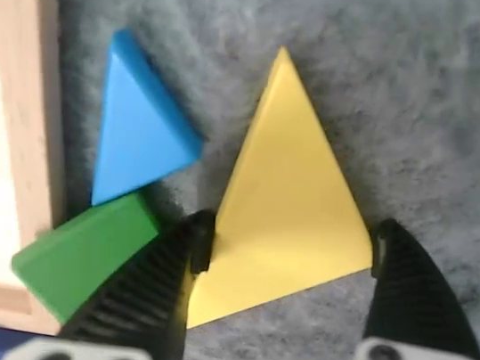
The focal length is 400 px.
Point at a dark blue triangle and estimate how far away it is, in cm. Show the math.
Position in the image: (150, 141)
Endpoints: (103, 116), (191, 126)
Span in the image = √((191 - 103)² + (126 - 116)²) = 89 px
Physical span ≈ 2.1 cm
Distance from the camera = focal length × physical span / span in the image = 400 × 2.1 / 89 = 9.4 cm
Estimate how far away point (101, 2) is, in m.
0.086
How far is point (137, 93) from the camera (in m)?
0.093
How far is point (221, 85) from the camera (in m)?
0.094
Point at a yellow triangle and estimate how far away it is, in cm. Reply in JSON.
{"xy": [292, 234], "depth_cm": 11.3}
